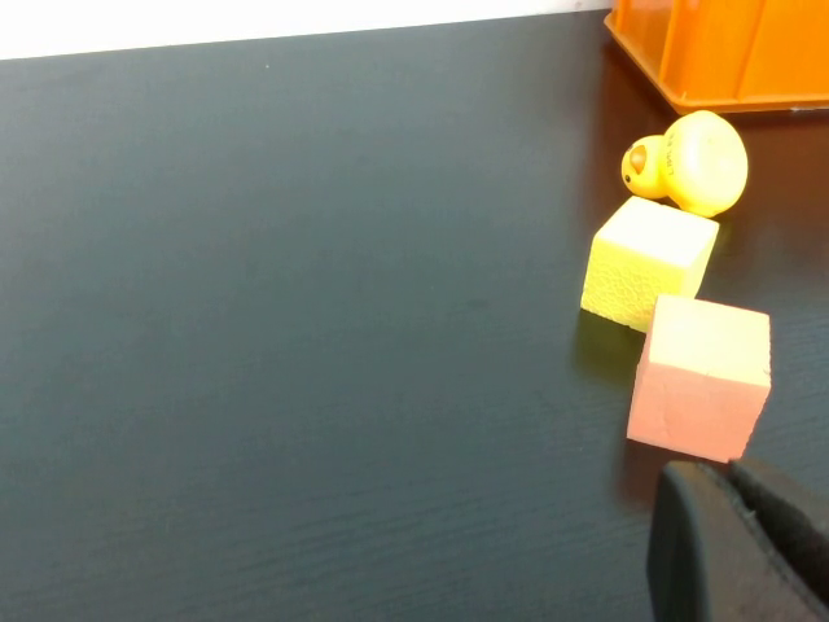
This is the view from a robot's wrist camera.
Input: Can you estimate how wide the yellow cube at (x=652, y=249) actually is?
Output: I'd say 43 millimeters.
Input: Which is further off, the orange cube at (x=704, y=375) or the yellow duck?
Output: The yellow duck is further.
